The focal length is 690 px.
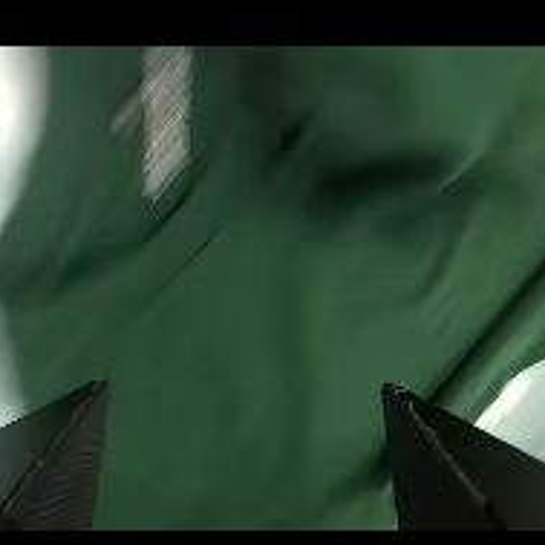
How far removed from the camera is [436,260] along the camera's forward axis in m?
0.399

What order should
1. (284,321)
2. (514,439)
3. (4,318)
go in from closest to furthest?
(4,318), (284,321), (514,439)

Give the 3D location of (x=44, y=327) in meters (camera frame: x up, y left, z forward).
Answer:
(-0.020, 0.084, 0.254)

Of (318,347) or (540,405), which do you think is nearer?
(318,347)

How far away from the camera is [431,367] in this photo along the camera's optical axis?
432 millimetres

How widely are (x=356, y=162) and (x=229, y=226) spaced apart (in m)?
0.075

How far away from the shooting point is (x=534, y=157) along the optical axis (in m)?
0.427

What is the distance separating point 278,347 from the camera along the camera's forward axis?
0.336m

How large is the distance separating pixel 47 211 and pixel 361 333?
0.633 feet

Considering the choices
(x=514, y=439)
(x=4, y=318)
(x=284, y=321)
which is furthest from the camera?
(x=514, y=439)

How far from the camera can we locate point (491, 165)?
402 millimetres

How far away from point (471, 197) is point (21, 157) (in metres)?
0.260

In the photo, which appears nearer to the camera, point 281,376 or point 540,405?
point 281,376

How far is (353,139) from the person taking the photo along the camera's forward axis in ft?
1.065

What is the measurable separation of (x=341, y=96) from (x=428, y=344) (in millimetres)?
176

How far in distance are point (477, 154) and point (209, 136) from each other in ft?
0.592

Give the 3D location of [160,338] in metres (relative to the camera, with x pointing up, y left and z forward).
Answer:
(-0.028, 0.047, 0.289)

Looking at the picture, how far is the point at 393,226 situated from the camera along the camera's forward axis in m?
0.364

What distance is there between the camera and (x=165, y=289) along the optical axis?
11.14 inches

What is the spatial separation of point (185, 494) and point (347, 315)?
122 mm

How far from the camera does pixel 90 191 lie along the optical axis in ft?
0.818

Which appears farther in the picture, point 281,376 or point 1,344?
point 281,376

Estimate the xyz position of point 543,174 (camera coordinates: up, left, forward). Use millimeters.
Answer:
(61, -169, 440)
